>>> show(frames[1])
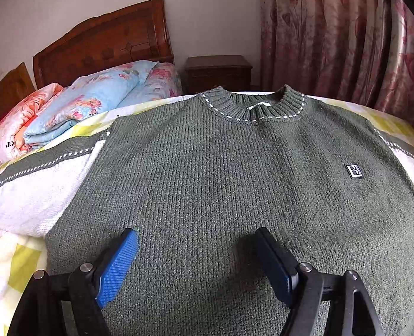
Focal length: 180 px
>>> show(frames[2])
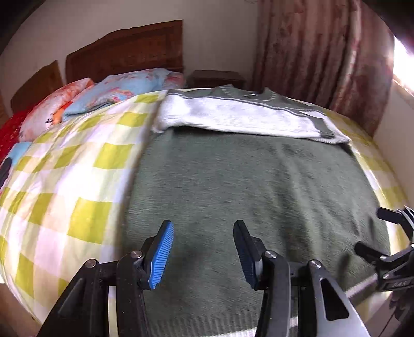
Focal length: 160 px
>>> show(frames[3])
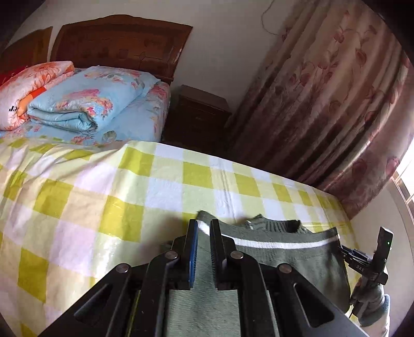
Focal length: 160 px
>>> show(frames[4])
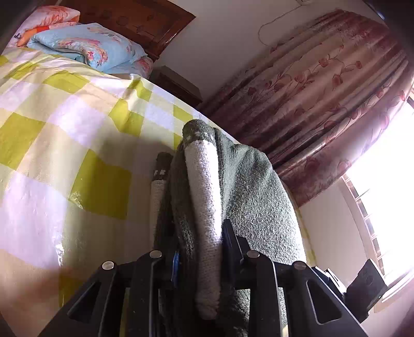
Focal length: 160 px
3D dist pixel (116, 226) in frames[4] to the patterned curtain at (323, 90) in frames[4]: 107.5 cm
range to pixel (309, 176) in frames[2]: 18.7 cm
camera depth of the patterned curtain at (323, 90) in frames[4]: 61.6 cm
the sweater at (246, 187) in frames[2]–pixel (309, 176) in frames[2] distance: 10.1 cm
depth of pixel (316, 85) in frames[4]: 65.2 cm
